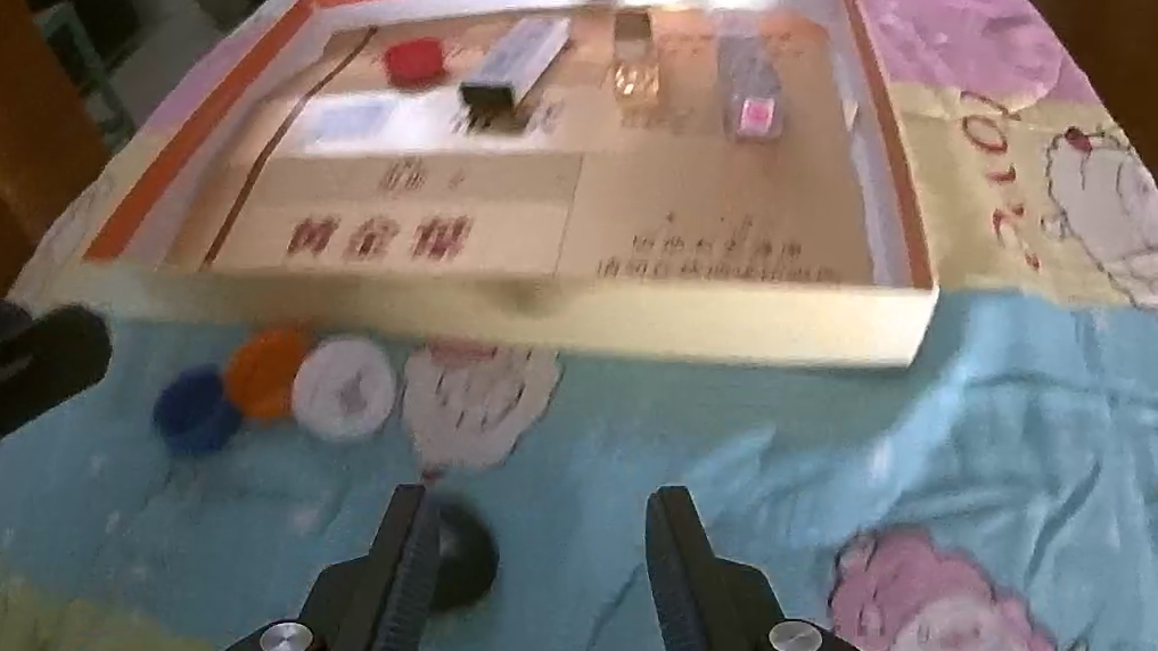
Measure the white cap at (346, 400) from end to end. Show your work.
Actual size: about 3.2 cm
Edges: (346, 336), (346, 442)
Size in the image = 442 - 336 = 106 px
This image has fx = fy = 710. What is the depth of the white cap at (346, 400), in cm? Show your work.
Depth = focal length * actual size / size in the image = 710 * 3.2 / 106 = 21.4 cm
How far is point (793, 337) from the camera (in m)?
0.182
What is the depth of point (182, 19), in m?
2.350
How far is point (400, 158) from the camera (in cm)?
27.8
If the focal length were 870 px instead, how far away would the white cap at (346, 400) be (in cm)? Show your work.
Depth = focal length * actual size / size in the image = 870 * 3.2 / 106 = 26.3 cm
